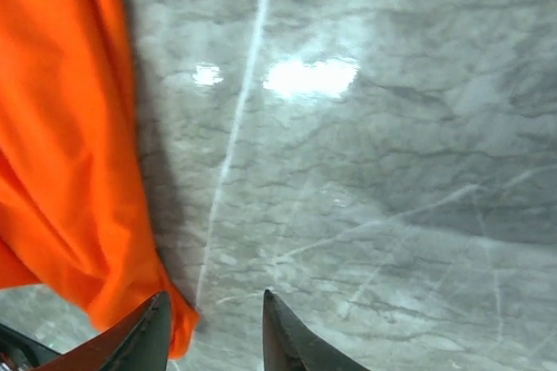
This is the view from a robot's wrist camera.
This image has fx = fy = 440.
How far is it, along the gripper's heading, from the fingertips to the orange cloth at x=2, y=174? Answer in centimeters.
9.7
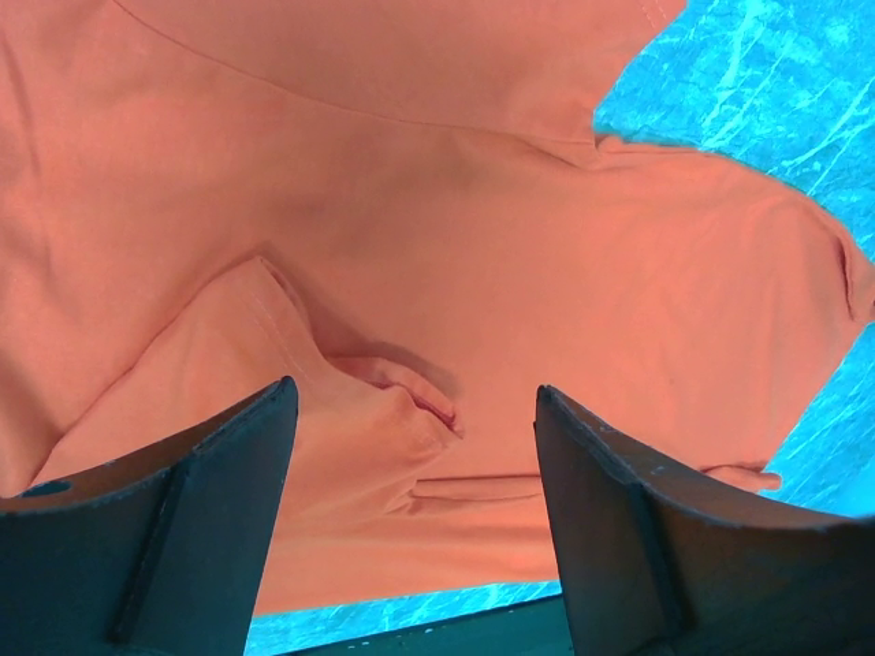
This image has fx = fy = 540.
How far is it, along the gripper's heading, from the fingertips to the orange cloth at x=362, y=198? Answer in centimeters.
10.4
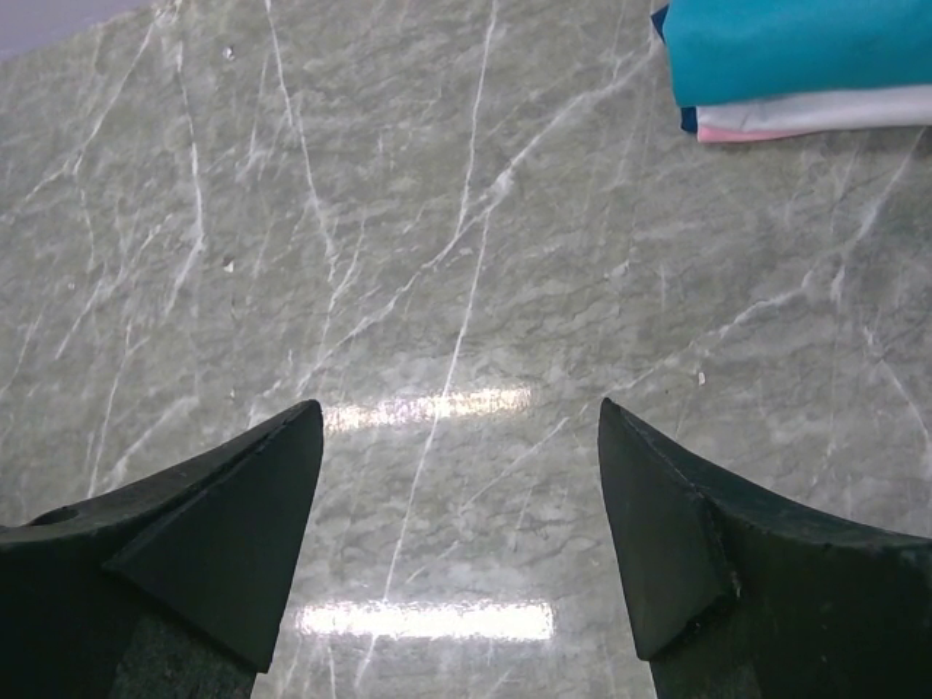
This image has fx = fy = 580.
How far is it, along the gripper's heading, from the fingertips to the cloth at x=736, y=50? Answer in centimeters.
21.3
